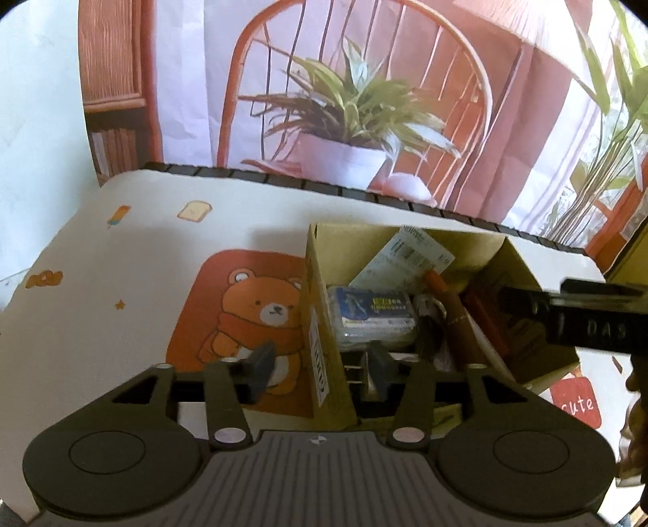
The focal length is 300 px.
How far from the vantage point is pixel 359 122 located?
40.5cm

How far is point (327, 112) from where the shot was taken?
40.0 cm

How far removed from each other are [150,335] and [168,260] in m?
0.10

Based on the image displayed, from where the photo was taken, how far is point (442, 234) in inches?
9.80

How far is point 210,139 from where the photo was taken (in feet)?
1.45

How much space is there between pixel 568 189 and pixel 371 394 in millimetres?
529

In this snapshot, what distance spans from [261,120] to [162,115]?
177 millimetres

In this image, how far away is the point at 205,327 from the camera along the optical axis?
0.26 m

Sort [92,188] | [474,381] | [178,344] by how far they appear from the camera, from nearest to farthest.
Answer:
[474,381]
[178,344]
[92,188]

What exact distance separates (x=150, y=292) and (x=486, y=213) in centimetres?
53.5

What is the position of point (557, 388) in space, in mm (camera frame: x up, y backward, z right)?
(-135, -255, 277)

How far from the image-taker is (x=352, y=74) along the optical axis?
1.155ft

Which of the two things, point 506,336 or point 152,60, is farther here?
point 152,60

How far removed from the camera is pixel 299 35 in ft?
1.03

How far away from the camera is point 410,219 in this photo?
43.5 centimetres

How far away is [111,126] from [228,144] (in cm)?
24.7

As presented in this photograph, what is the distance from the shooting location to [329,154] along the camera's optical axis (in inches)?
17.68

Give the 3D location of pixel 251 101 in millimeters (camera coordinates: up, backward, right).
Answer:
(258, -393, -105)

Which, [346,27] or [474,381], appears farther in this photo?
[346,27]

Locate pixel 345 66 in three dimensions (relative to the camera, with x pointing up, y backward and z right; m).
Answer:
(0.284, -0.344, 0.032)

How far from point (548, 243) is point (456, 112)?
34.9 cm

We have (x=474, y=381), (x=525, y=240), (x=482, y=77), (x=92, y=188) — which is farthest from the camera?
(x=92, y=188)

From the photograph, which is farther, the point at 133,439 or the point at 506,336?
the point at 506,336
